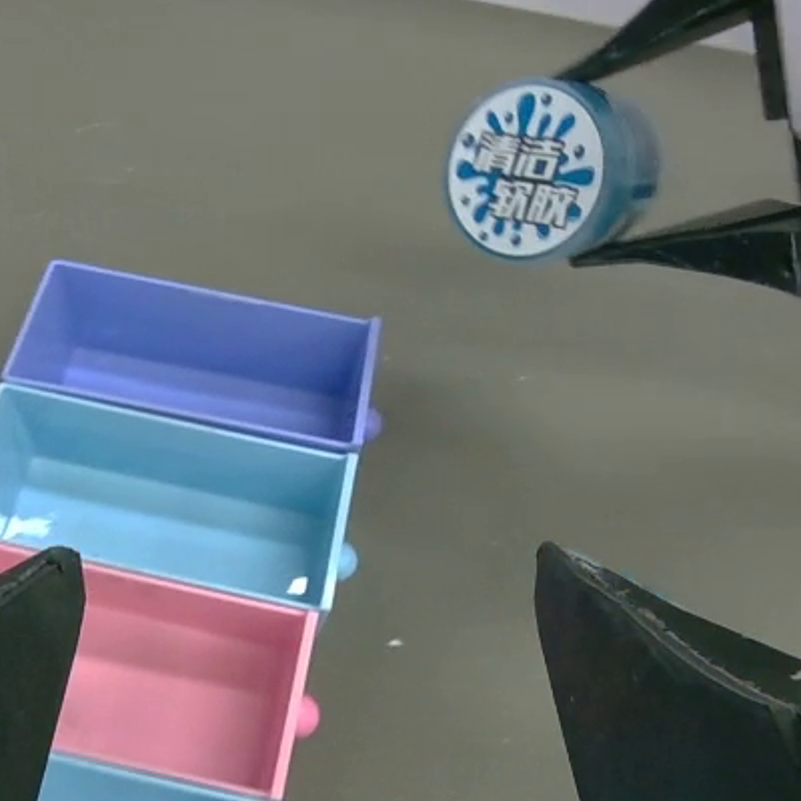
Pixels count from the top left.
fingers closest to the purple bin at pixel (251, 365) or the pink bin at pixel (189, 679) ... pink bin
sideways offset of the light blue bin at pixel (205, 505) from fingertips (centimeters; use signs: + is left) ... +5.2
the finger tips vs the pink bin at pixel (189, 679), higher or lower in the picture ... higher
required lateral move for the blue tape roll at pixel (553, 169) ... right
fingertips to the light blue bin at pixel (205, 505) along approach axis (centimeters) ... 17.1
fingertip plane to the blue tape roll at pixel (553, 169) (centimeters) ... 17.7
